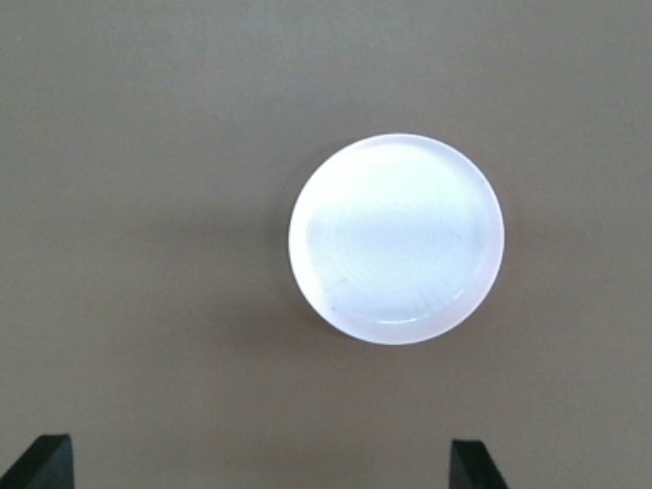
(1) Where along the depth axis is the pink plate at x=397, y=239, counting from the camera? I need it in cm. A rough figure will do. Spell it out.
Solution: Fifty-six centimetres
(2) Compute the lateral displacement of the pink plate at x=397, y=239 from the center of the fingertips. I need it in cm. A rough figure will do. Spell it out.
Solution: Right: nine centimetres
